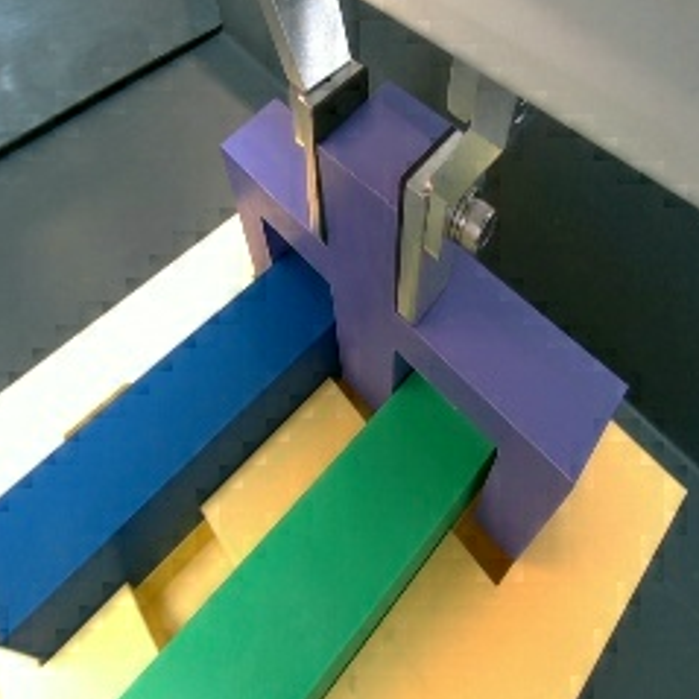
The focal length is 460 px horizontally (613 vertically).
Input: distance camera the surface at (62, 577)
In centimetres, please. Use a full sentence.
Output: From the viewpoint of this photo, the surface at (62, 577) is 14.8 cm away.
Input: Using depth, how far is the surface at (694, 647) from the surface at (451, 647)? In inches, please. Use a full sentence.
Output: The actual distance between the surface at (694, 647) and the surface at (451, 647) is close to 5.2 in.
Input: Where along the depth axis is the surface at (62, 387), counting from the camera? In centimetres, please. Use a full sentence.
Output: Looking through the camera, the surface at (62, 387) is about 21.2 cm away.
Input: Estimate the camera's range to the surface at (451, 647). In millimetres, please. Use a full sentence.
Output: From where the picture was taken, the surface at (451, 647) is about 161 mm away.
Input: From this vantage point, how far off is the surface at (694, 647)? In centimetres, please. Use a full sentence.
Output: In this image, the depth of the surface at (694, 647) is roughly 20.8 cm.
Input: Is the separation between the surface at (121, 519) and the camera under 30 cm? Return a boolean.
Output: true
